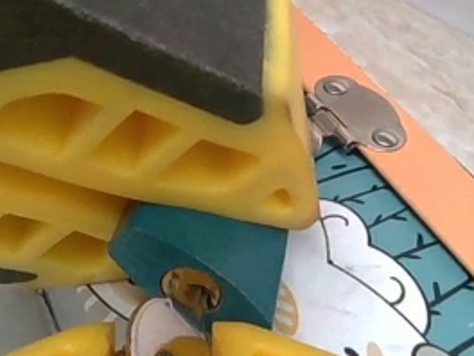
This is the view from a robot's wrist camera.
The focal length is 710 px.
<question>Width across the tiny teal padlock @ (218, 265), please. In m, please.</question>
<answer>0.014</answer>
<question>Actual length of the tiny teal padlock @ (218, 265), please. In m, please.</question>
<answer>0.024</answer>
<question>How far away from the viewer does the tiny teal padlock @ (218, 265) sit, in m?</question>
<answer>0.093</answer>
